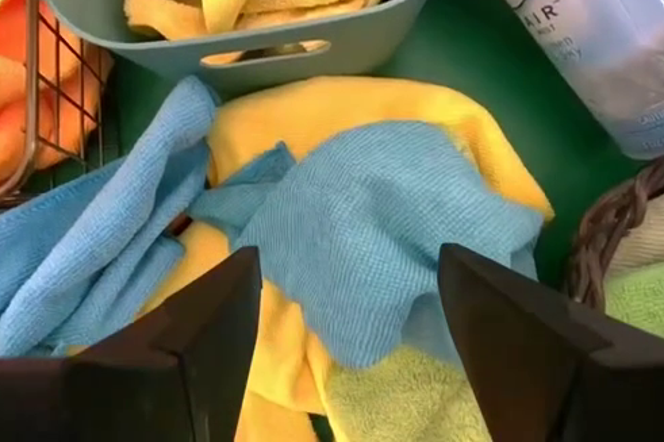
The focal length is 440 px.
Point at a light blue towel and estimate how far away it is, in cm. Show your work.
Pixel: (383, 196)
Opposite edges: (301, 308), (457, 151)
Size in the image = √((457 − 301)² + (308 − 151)²) = 221 px
Physical size ≈ 9.2 cm
Distance = focal length × physical size / size in the image = 440 × 9.2 / 221 = 18.3 cm
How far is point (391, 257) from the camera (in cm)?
16.8
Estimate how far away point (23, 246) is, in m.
0.204
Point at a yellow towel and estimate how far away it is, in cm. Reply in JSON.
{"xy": [299, 112], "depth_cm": 24.7}
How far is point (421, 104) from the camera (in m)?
0.259
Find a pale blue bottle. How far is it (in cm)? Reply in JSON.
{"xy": [602, 8], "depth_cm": 20.7}
